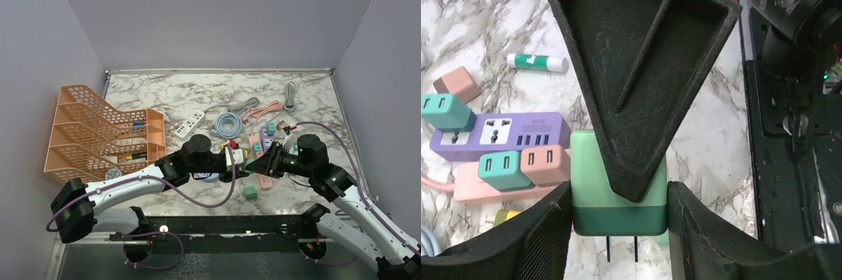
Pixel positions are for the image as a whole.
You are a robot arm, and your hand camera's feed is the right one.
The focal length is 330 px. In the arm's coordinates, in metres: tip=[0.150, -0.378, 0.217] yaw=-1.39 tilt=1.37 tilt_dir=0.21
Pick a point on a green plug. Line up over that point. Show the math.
Green plug: at (619, 216)
Going straight down, the gripper lands at: (620, 189)
Error right in the image: about 0.001 m
Error up in the image: about -0.014 m
Image right, in the arm's axes = (cos(yaw), sin(yaw)) = (cos(-1.39), sin(-1.39)) = (0.180, -0.984)
Image up, in the arm's axes = (-sin(yaw), cos(yaw)) = (0.984, 0.180)
Move = error right * image right + error up * image up = 0.001 * (0.180, -0.984) + (-0.014) * (0.984, 0.180) = (-0.014, -0.004) m
Target = tip + move = (0.150, -0.378) + (-0.014, -0.004) = (0.136, -0.382) m
Length of the move = sqrt((-0.014)^2 + (-0.004)^2) = 0.015 m
Lined up already (within 0.02 m)? 0.015 < 0.02, so yes
